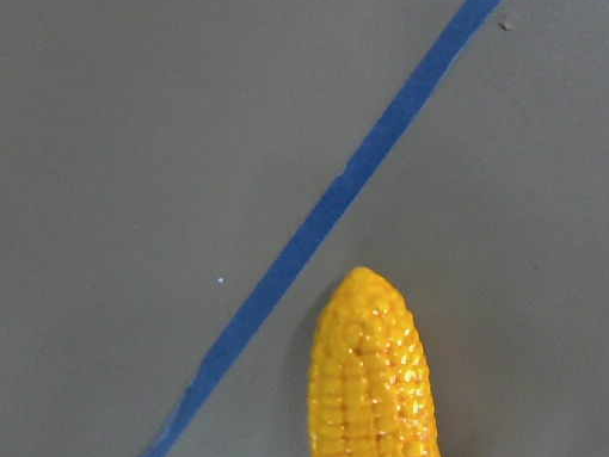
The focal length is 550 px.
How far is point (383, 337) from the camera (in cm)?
17.4
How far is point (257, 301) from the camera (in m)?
0.195
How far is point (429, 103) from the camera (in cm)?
18.7
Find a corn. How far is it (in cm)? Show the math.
Position in the image: (370, 397)
Opposite edges: (311, 368), (428, 368)
Size in pixels = 428 - 311 = 117 px
Physical size: about 3.9 cm
Depth = focal length * physical size / size in pixels = 550 * 3.9 / 117 = 18.3 cm
